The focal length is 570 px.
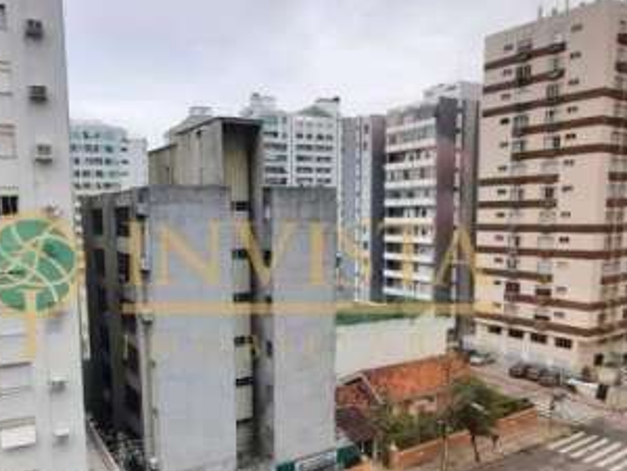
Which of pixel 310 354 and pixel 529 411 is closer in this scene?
pixel 310 354

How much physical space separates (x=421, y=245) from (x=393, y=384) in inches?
593

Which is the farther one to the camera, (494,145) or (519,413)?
(494,145)

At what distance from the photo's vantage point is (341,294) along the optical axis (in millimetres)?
30146

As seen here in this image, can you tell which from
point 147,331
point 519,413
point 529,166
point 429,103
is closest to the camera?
point 147,331

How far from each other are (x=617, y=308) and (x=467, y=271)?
28.2 ft

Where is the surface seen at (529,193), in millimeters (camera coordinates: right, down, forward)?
(9983, -1804, 29005)

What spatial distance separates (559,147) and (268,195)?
1697cm

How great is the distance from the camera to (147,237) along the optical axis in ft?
45.4

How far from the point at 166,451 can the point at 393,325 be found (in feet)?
43.2

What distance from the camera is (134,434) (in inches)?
642

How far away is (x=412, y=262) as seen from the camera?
36936 millimetres

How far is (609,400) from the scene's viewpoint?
2563cm

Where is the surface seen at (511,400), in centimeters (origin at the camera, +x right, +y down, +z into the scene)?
(774, 675, 2366)

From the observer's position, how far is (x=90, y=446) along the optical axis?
14808 millimetres

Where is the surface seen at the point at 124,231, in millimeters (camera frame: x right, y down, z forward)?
(-5441, -87, 15648)

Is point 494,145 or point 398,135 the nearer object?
point 494,145

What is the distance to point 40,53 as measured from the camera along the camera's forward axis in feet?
39.7

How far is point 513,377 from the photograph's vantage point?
94.5 ft

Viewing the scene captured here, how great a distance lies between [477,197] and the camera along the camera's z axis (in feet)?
109

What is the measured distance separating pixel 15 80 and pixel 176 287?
19.8 ft

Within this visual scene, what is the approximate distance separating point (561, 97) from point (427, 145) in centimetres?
937

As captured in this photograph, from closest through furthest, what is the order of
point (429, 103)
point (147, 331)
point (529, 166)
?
point (147, 331) < point (529, 166) < point (429, 103)
